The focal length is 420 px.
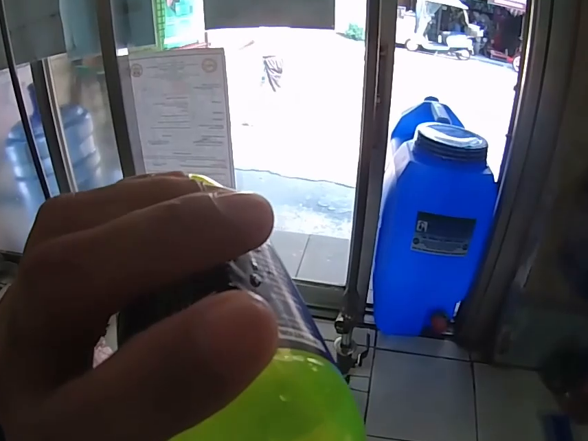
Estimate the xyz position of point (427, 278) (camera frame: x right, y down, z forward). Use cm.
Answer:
(23.9, 9.9, 72.8)

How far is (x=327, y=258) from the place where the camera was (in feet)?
3.506

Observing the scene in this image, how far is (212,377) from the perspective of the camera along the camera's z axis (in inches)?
2.44

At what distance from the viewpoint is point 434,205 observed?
0.635 m

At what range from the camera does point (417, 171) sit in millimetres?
638

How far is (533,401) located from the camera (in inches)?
25.94

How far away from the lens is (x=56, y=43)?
0.660 metres

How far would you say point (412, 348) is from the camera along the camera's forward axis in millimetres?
814

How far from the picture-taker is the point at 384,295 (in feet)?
2.591

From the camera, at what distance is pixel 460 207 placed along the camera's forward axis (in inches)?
25.03
